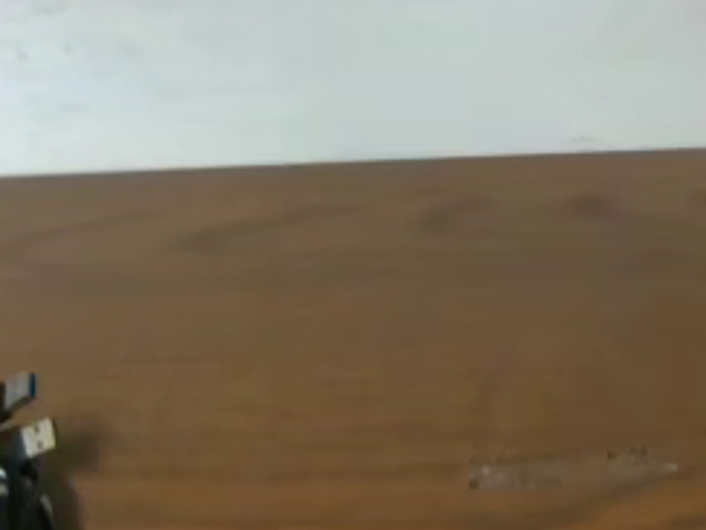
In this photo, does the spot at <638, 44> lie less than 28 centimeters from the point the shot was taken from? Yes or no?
no
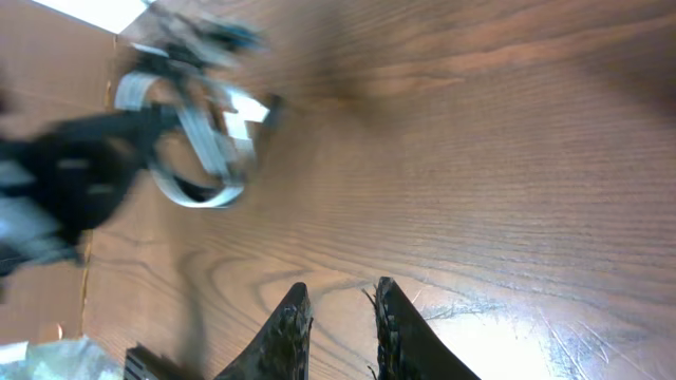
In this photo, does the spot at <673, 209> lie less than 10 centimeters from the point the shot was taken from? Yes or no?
no
